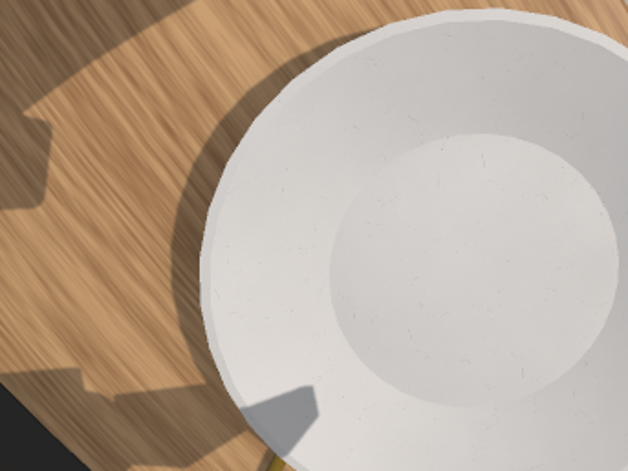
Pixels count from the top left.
Q1. Range to the plate at (473, 266)?
A1. 7.6 inches

Q2. how far the plate at (473, 266) from point (575, 292)
A2. 1.3 inches

Q3. what depth is point (460, 299) at
A3. 7.8 inches

Q4. Distance, point (460, 299) to point (345, 156)?
A4. 2.2 inches

Q5. Looking at this photo, what's the depth of point (178, 175)?
A5. 7.9 inches

Q6. Taking depth into account, what's the distance between point (303, 131) and point (625, 350)?
A6. 4.8 inches

Q7. the depth at point (224, 26)?
A7. 7.3 inches

